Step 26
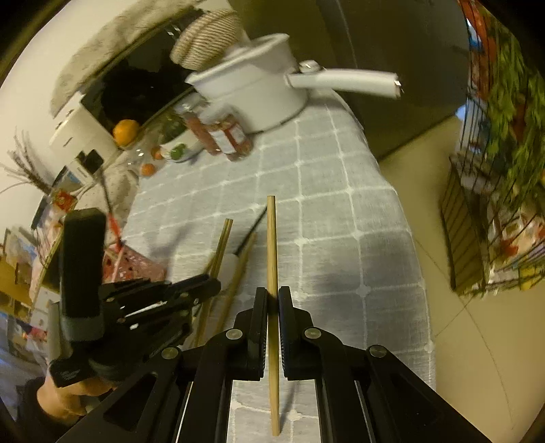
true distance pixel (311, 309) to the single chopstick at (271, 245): 11.8 cm
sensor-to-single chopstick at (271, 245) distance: 13.6 cm
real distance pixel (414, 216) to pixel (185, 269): 60.1 cm
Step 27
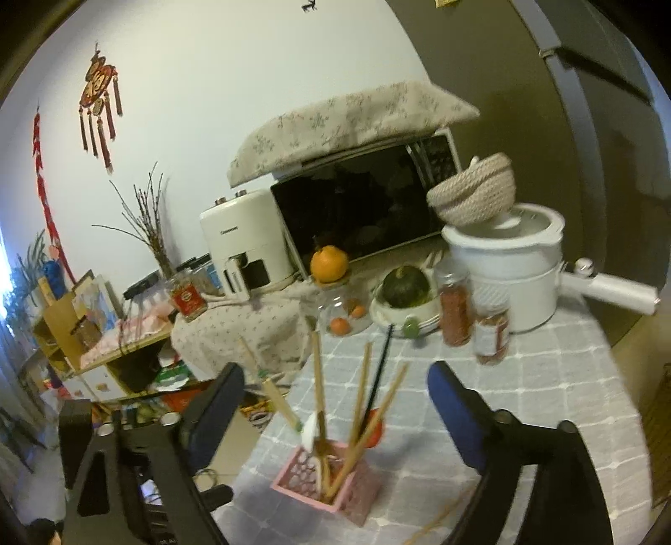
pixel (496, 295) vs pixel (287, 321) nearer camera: pixel (496, 295)
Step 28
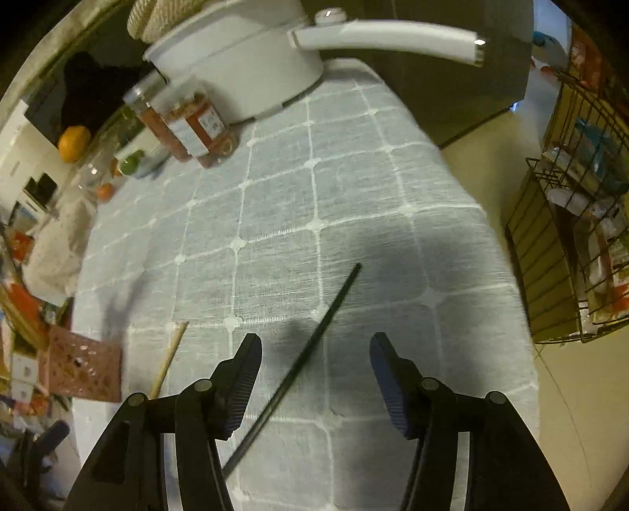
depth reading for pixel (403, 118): 20.0 cm
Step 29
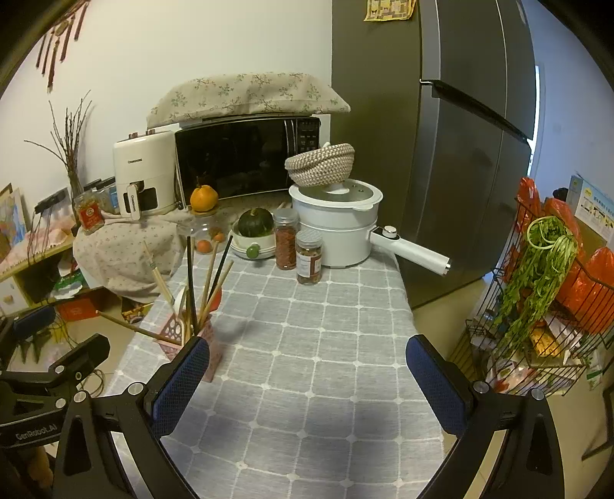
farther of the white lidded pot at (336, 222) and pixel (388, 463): the white lidded pot at (336, 222)
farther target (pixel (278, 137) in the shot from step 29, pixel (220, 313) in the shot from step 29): pixel (278, 137) in the shot from step 29
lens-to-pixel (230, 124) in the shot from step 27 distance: 71.4 cm
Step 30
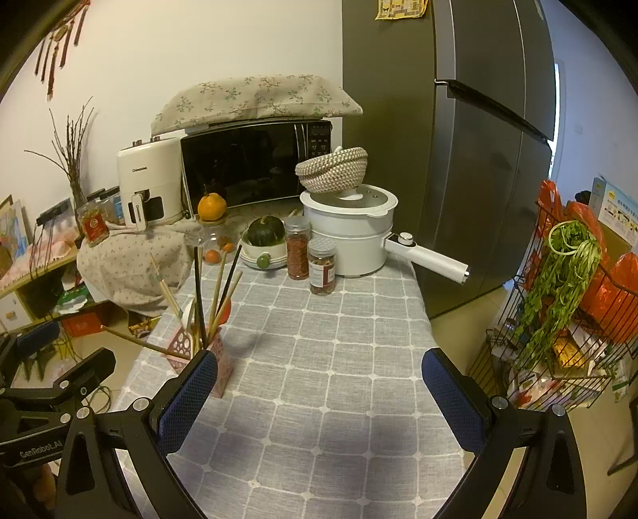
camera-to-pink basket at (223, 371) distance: 35.5 cm
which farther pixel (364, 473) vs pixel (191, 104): pixel (191, 104)
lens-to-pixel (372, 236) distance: 52.5 cm
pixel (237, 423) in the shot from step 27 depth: 83.5 cm
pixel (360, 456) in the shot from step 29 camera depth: 24.5 cm
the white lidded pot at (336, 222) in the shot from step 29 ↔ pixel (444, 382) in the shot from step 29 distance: 46.2 cm
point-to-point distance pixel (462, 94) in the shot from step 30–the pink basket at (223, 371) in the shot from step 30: 78.5 cm
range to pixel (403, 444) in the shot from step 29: 25.0 cm
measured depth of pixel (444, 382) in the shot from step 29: 7.0 cm
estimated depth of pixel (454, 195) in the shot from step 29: 59.5 cm
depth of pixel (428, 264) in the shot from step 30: 48.8 cm
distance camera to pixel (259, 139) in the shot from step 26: 39.6 cm
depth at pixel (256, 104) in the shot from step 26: 33.5 cm
